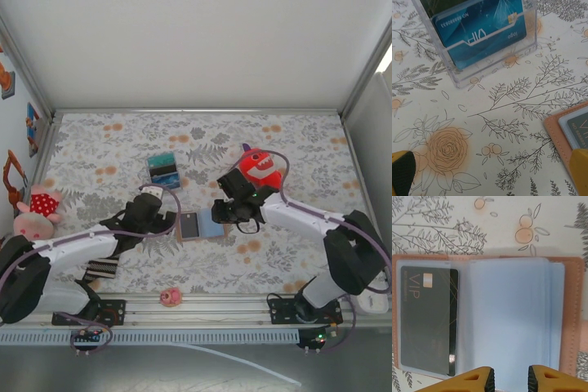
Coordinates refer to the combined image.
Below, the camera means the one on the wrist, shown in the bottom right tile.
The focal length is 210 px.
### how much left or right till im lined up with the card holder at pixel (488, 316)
Something like 0.016 metres left.

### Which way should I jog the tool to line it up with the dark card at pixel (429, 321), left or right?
Going by the photo, left.

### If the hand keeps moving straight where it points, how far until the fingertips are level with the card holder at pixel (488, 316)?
0.063 metres forward.

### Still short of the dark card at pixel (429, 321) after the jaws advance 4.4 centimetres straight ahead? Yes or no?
yes

